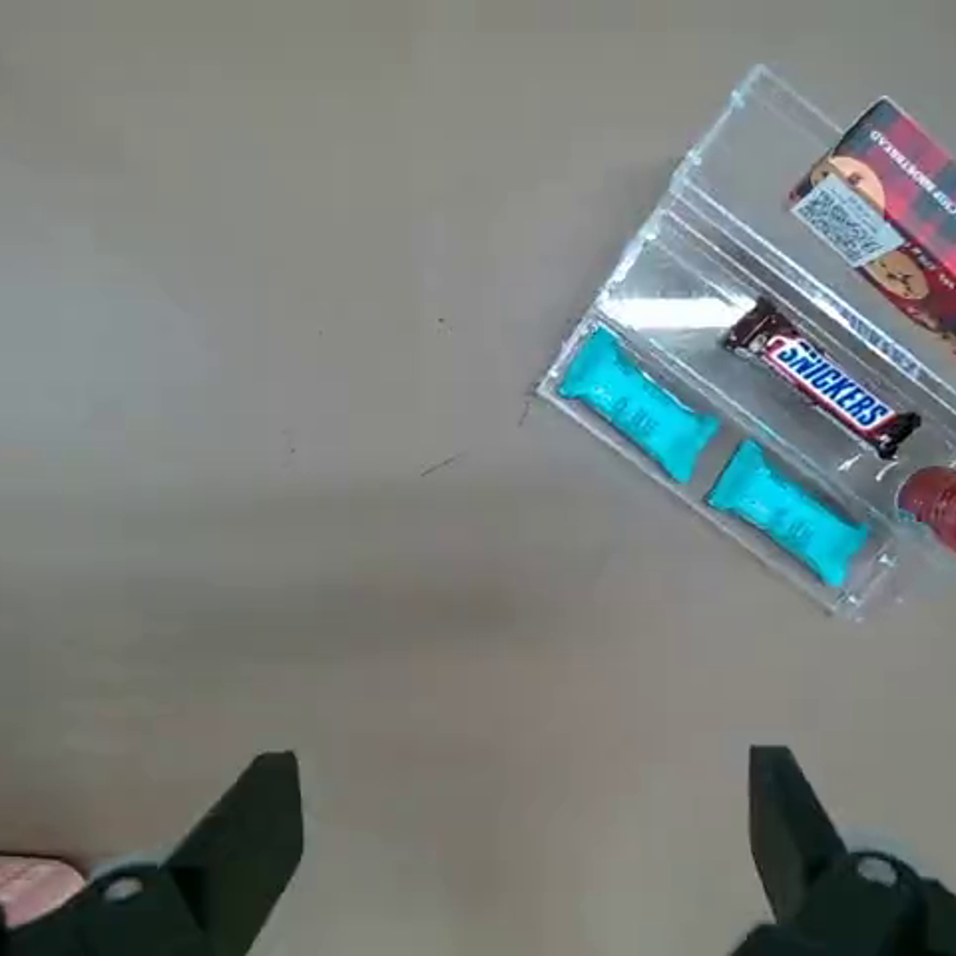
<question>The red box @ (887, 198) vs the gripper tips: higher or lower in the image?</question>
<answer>The red box @ (887, 198) is higher in the image.</answer>
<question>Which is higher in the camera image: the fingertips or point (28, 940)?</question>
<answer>The fingertips are higher in the camera image.</answer>
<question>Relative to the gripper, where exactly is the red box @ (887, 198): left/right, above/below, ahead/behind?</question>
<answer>15.7 cm right, 16.4 cm up and 23.1 cm forward, gripper frame.</answer>
